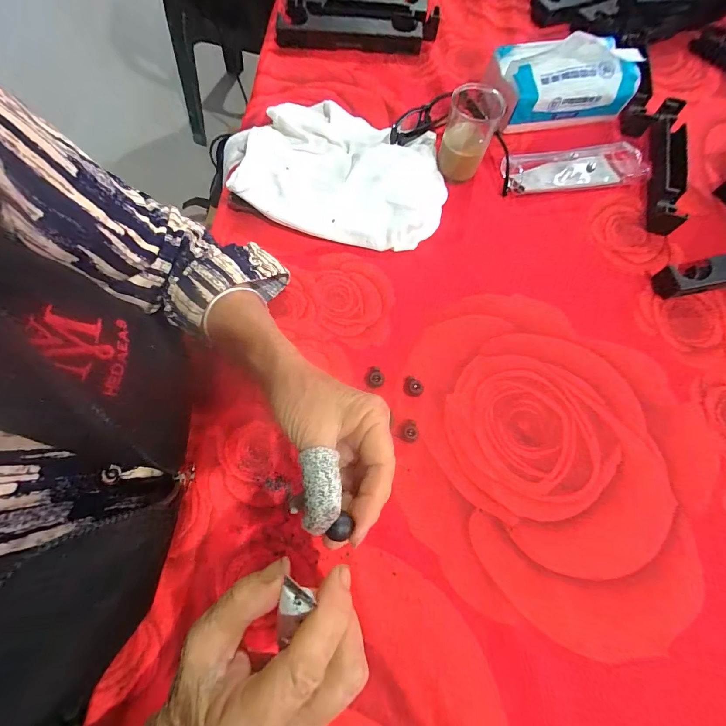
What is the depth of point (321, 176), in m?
0.370
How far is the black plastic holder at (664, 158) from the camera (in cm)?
41.5
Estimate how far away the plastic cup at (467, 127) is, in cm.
38.8
